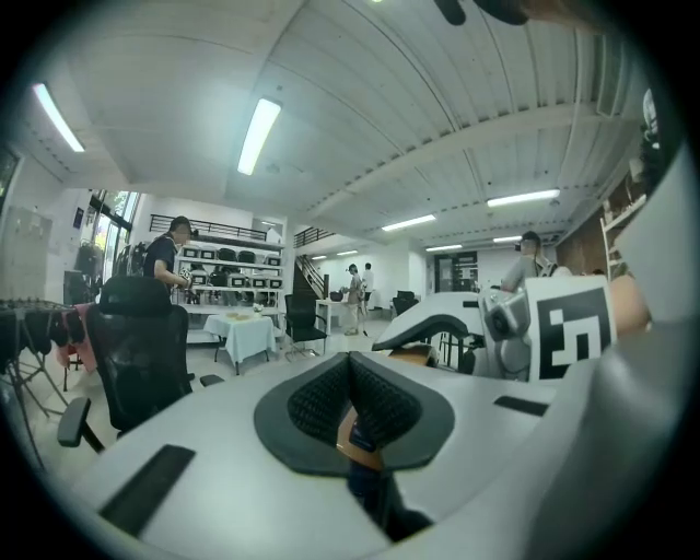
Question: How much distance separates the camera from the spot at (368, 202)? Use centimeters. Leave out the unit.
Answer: 324.9

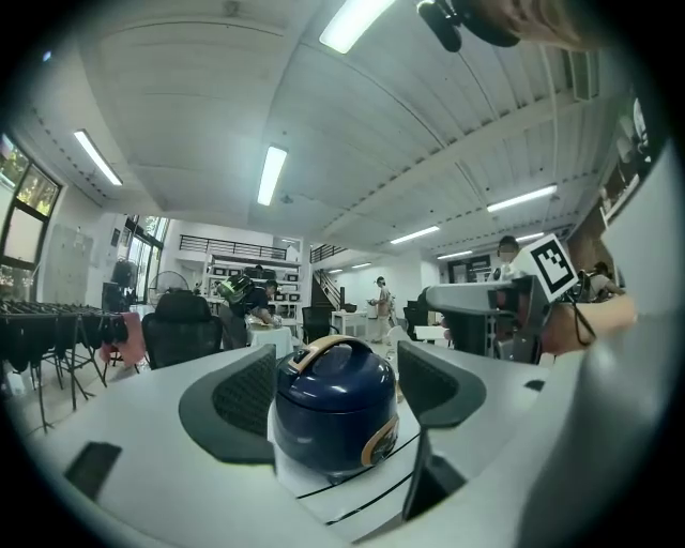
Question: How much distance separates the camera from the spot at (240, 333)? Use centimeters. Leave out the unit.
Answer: 176.8

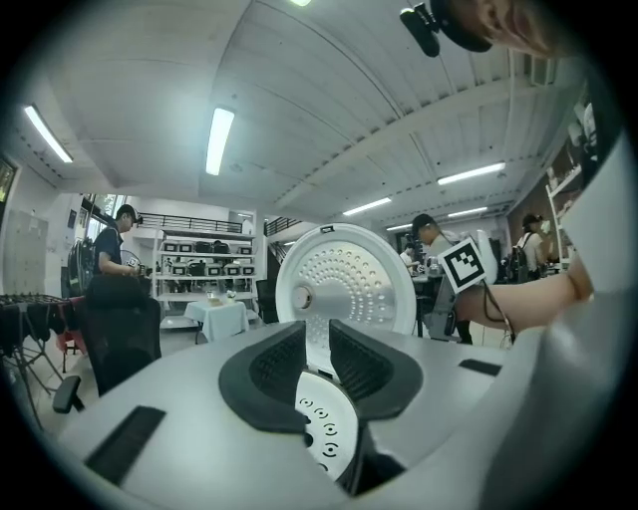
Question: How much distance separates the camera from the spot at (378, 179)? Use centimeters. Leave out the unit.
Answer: 276.0

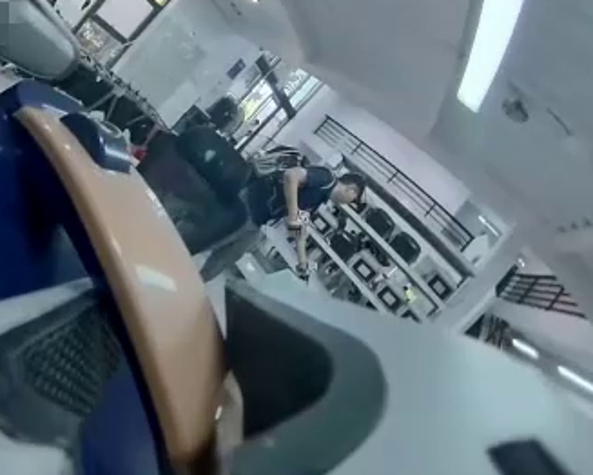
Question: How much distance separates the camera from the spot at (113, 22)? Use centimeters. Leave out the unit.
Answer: 262.7

